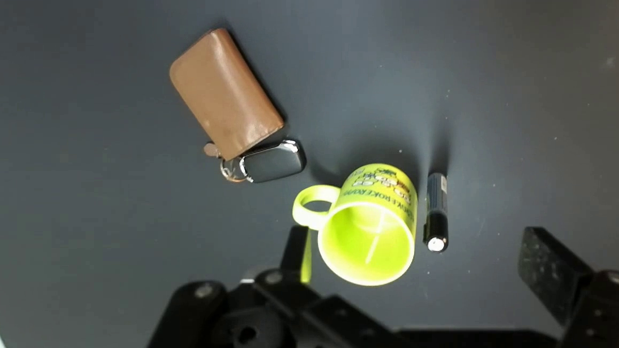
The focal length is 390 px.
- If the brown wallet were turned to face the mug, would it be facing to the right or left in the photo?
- right
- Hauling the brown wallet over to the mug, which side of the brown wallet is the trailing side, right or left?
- left
